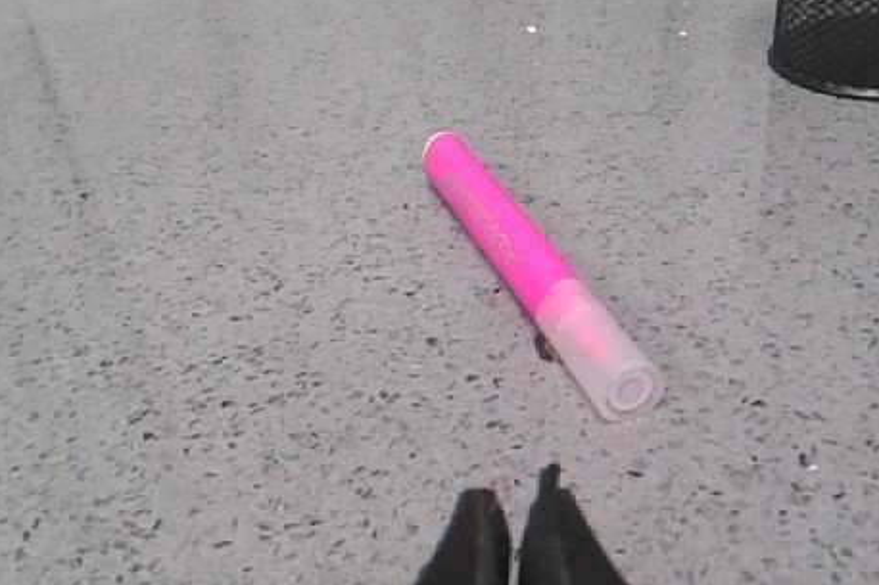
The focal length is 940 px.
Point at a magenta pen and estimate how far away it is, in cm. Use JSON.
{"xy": [593, 346], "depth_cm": 20.8}
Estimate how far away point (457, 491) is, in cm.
19.0
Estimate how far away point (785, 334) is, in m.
0.223
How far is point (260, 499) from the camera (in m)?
0.192
